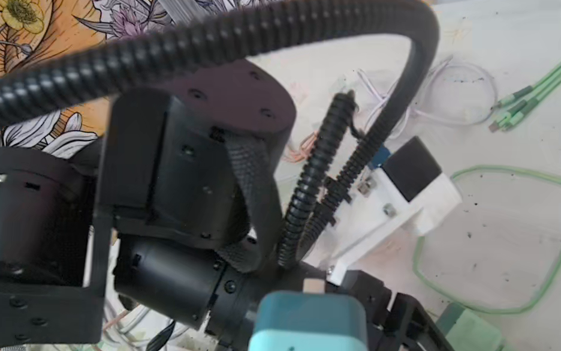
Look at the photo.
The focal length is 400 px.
**What distance is the surface at 452,325 from the camera at? Use metres. Number only.**
0.285

**Which object has the greater depth, the surface at 555,287 or the surface at 450,39?**
surface at 450,39

**depth of the surface at 210,332
Use metres. Number only.**
0.189

**The surface at 142,18 is how far from the camera? Use metres. Number only.**
0.850

**Work out whether the surface at 228,136 or the surface at 504,2 is the more distant one.**
surface at 504,2

